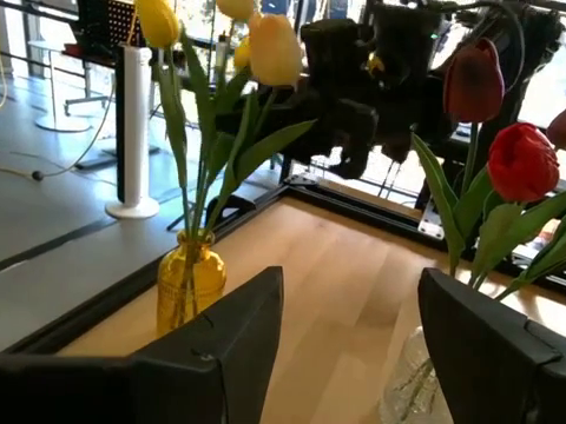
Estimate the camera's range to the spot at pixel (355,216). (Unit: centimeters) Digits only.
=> 77.0
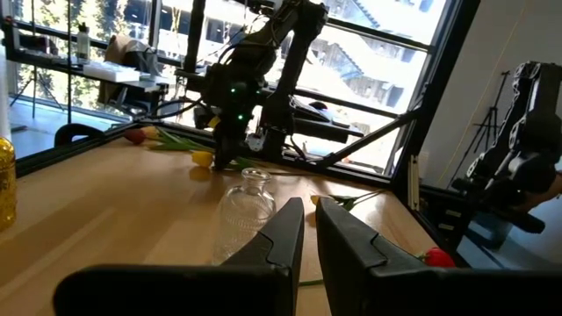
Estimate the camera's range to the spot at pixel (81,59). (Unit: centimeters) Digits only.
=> 212.7
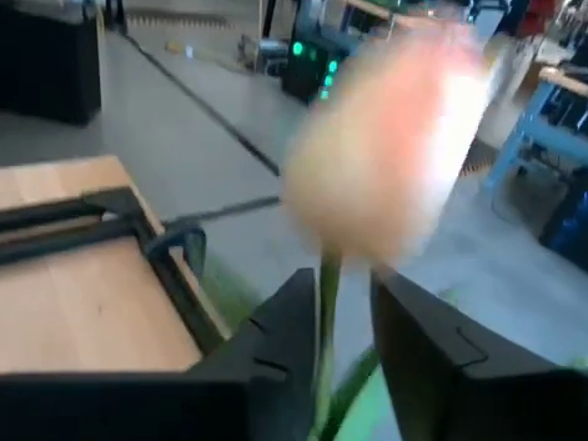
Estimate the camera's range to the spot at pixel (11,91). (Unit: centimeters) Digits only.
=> 212.6
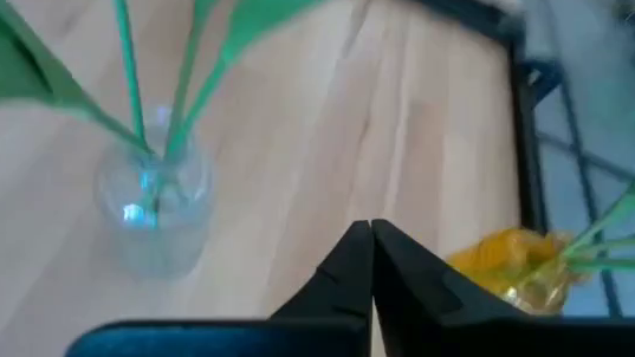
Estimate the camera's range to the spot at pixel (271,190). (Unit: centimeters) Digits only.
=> 32.7
